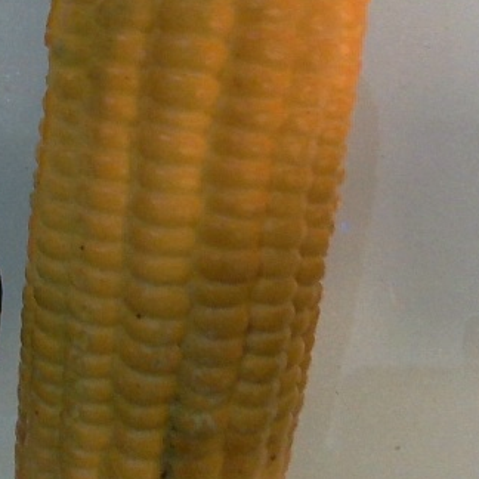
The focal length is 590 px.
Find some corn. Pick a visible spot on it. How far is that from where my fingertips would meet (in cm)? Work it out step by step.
Where the fingertips would meet: pixel (240, 284), depth ≈ 10.0 cm
Corn: pixel (204, 30), depth ≈ 7.5 cm
Forward = object depth - fingertip depth = 7.5 - 10.0 = -2.5 cm
Right of the fingertips ≈ -0.6 cm
Down from the fingertips ≈ -3.8 cm
Total distance = sqrt(forward^2 + right^2 + down^2) = sqrt((-2.5)^2 + (-0.6)^2 + (-3.8)^2) = 4.6 cm
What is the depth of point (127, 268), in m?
0.079
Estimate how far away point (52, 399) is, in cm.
8.6
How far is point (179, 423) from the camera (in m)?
0.081
